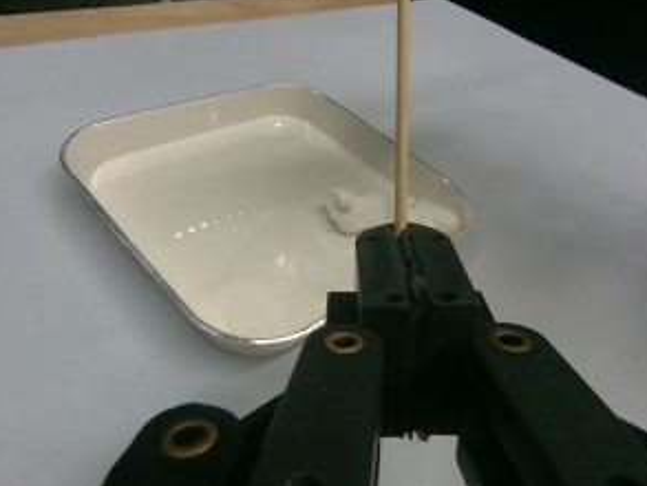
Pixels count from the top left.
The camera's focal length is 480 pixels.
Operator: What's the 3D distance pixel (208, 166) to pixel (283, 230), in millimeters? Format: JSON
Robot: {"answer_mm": 58}
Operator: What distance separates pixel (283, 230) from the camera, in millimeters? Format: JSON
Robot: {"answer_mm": 227}
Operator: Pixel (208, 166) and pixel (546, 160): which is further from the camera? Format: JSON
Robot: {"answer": "pixel (546, 160)"}
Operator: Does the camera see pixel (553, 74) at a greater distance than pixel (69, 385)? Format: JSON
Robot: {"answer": true}
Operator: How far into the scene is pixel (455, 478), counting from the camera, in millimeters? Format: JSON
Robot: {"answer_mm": 156}
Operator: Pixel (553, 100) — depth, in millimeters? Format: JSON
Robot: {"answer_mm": 397}
